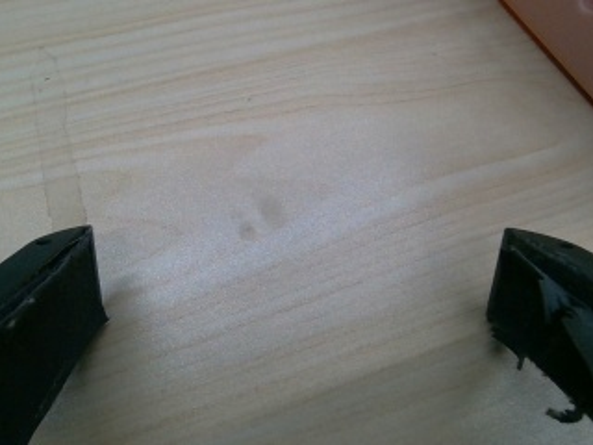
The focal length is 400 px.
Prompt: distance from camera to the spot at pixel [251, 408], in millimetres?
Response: 87mm.

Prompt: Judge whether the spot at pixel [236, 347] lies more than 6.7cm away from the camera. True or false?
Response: True.

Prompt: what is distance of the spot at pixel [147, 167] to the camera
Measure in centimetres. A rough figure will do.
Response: 11cm.

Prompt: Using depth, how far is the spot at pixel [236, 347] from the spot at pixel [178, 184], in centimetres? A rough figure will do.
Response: 5cm.

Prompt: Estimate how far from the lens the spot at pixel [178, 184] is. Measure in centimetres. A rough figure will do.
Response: 11cm.

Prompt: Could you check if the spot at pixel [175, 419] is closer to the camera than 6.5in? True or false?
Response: True.

